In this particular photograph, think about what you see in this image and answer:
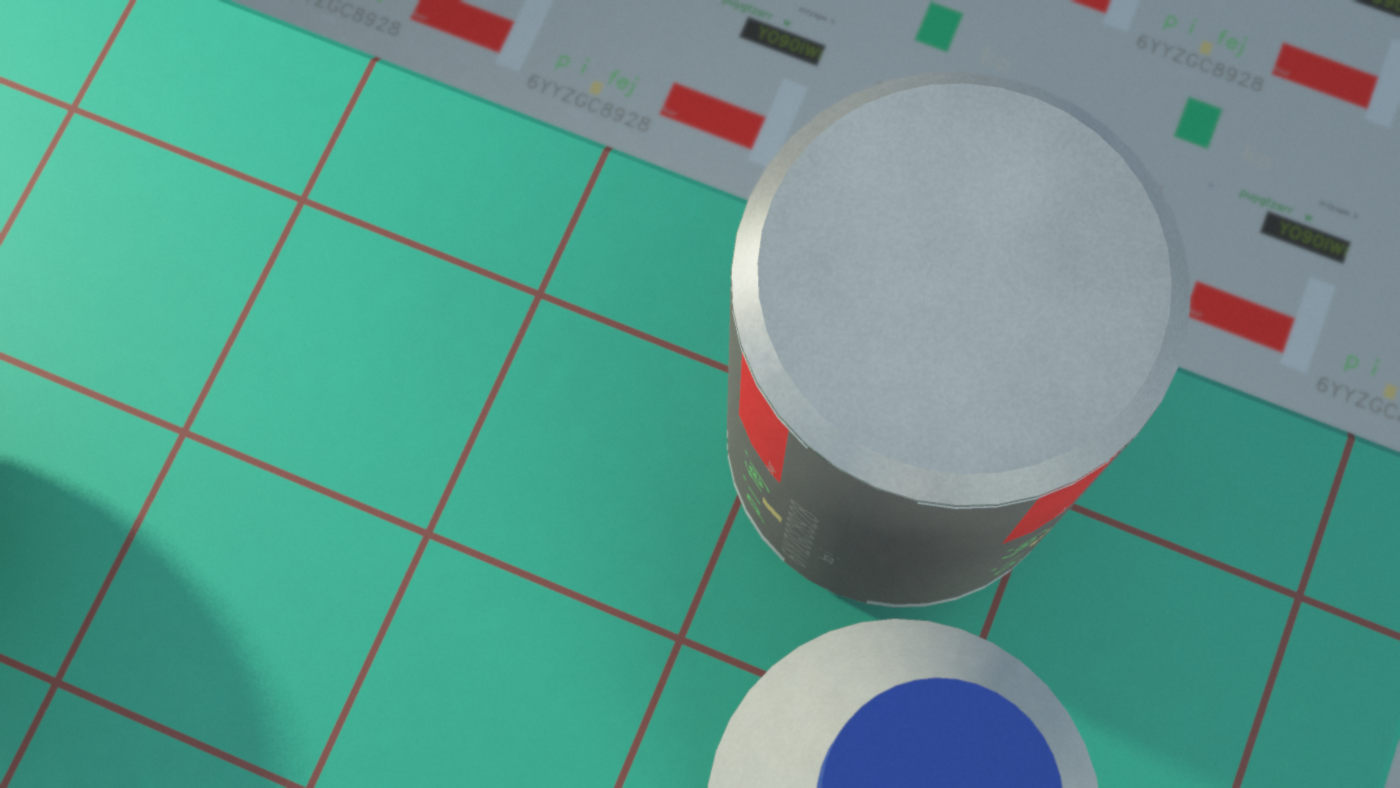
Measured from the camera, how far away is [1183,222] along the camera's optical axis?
1.307 meters

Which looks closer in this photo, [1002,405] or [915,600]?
[1002,405]

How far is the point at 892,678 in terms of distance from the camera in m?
0.252

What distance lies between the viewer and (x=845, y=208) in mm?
290

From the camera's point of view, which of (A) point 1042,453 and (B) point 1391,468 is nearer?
(A) point 1042,453

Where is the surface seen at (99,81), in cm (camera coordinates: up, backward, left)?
(7.2, -41.8, 13.9)

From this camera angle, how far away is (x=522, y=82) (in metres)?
1.341

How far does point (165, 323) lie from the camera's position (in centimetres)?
40.2

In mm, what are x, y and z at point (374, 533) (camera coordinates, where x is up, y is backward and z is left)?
(-30, -388, 70)

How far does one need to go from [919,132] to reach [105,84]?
0.706 feet

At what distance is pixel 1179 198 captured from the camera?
4.305 feet

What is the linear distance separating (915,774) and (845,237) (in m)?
0.098

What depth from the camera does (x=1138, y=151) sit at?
1.322 meters

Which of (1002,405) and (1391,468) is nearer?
(1002,405)

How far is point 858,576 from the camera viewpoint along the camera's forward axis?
35.3 centimetres

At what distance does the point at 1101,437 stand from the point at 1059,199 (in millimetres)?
40

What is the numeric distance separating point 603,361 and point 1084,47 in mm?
1027

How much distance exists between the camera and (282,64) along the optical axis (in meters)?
0.418

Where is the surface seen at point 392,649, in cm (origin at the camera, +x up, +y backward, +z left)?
(-5.4, -38.1, 6.5)

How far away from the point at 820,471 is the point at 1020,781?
81 millimetres
